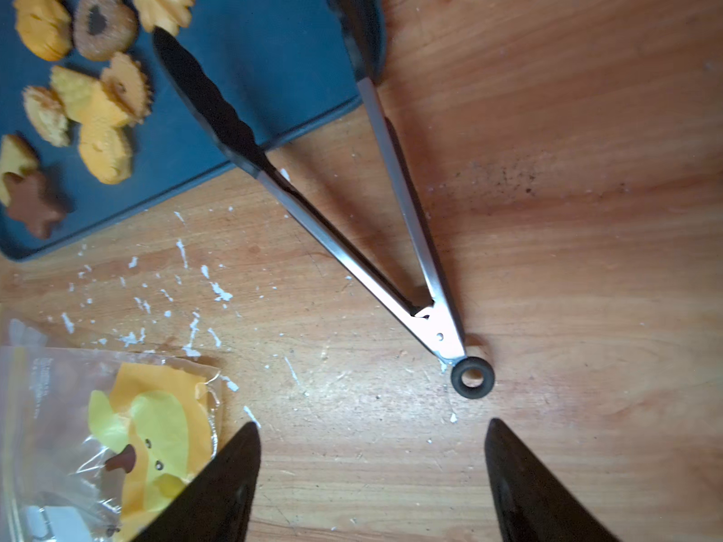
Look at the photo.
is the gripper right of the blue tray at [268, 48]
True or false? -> True
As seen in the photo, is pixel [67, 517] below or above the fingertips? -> Pixel [67, 517] appears below the fingertips in the photo.
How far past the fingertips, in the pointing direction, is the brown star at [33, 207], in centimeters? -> The brown star at [33, 207] is 17.4 cm ahead.
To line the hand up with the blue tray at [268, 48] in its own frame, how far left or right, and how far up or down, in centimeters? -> It's 6.9 cm to the left and 11.6 cm up.
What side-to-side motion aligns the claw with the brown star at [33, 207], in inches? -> About 11.0 in to the left.
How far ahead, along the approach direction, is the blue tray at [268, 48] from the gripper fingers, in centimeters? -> 16.6 cm along the approach axis.
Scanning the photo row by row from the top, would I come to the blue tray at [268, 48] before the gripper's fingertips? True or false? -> True.
